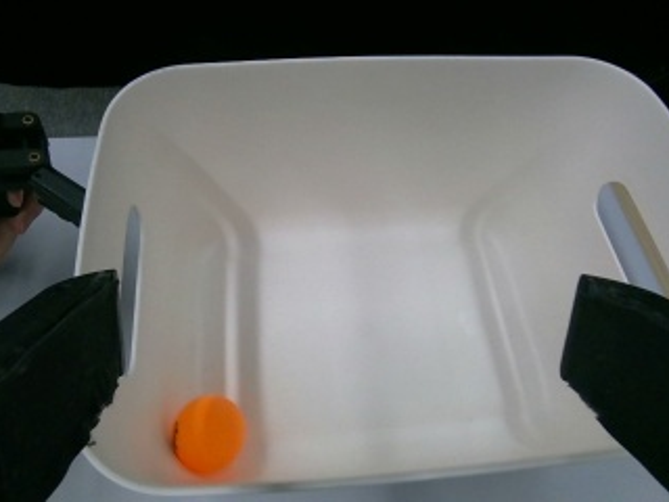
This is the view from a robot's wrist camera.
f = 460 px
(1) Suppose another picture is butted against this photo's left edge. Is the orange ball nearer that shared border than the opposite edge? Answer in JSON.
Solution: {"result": "yes"}
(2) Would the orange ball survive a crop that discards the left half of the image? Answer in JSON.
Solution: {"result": "no"}
